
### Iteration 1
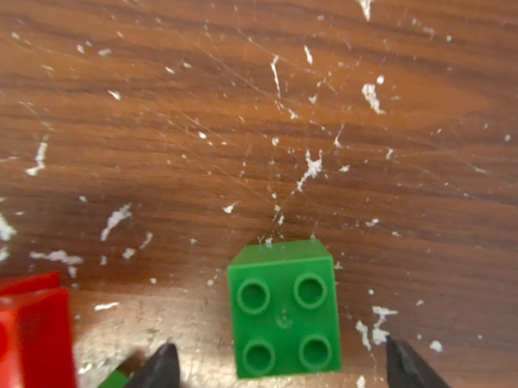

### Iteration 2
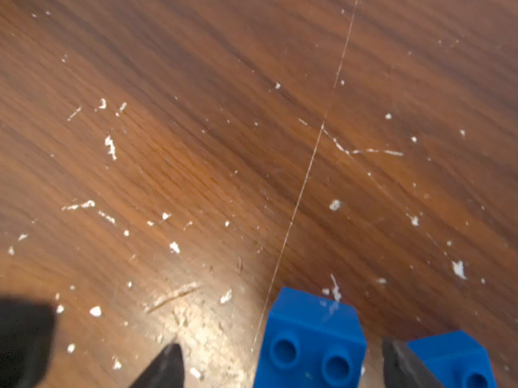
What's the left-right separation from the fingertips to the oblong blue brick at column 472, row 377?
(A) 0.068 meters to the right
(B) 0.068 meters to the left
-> (A)
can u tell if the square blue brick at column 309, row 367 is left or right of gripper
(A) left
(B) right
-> (B)
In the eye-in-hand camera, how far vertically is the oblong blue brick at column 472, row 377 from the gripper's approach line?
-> 0.015 meters down
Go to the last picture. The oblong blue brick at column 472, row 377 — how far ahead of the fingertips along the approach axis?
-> 0.006 meters
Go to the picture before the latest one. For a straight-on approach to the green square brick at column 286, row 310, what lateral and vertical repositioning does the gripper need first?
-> 0.003 meters to the right / 0.020 meters up
